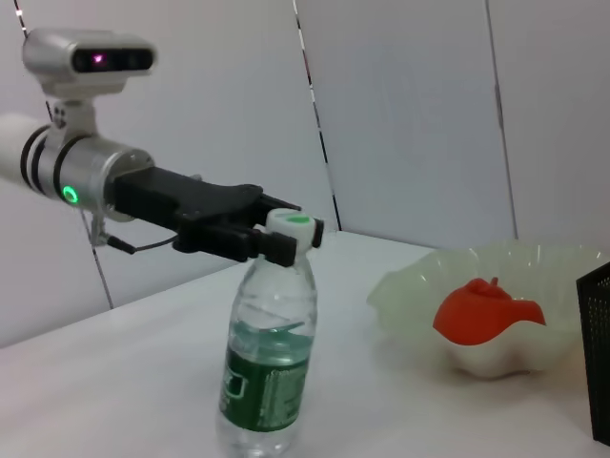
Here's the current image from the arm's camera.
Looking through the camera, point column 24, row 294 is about 80 centimeters away.
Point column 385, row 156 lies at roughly 83 centimeters from the camera.
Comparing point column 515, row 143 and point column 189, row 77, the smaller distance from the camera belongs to point column 515, row 143.
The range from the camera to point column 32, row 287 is 80 centimeters.
